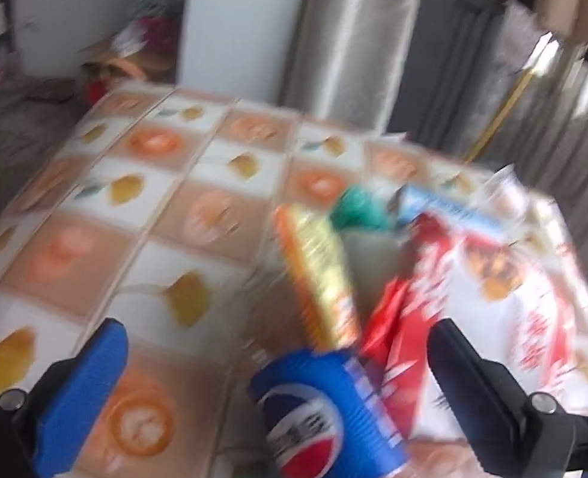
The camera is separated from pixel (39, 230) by 10.3 inches.
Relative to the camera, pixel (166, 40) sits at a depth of 38.6 inches.
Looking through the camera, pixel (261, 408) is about 7.0 inches away.
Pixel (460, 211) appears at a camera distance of 14.7 inches.
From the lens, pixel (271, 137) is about 18.3 inches away.
